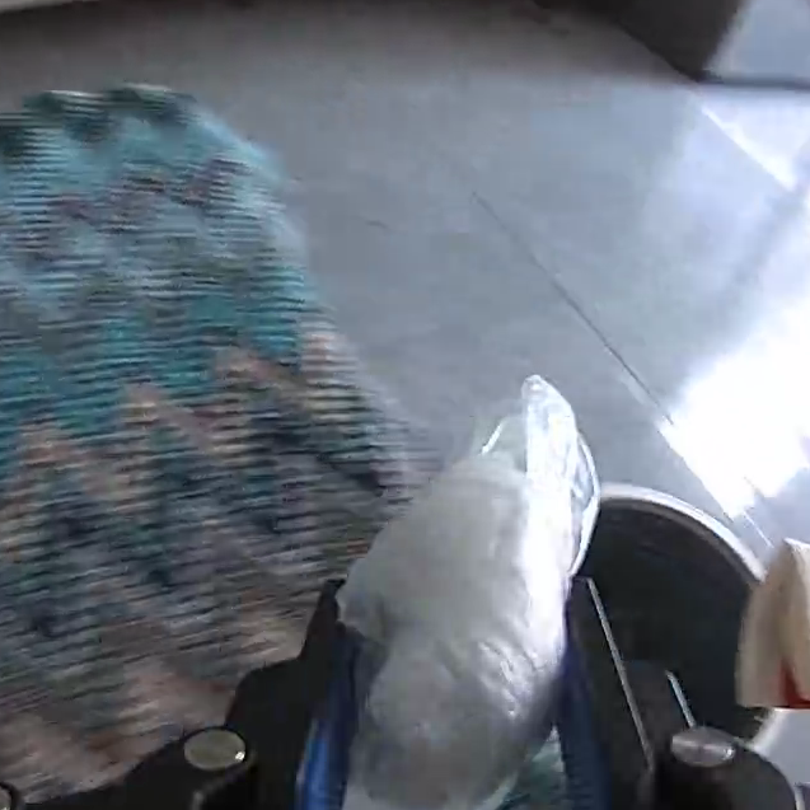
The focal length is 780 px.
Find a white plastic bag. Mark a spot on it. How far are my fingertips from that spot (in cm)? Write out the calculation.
Where the fingertips would meet: pixel (457, 602), depth ~ 13.1 cm
White plastic bag: pixel (458, 599), depth ~ 9.5 cm
Ahead = object depth - fingertip depth = 9.5 - 13.1 = -3.6 cm
Right of the fingertips ~ 0.0 cm
Down from the fingertips ~ -1.0 cm
Straight-line distance = sqrt(ahead**2 + right**2 + down**2) = sqrt((-3.6)**2 + 0.0**2 + (-1.0)**2) = 3.7 cm
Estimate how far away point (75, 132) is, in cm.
36.8
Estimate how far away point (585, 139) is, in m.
1.492
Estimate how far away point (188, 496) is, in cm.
26.8
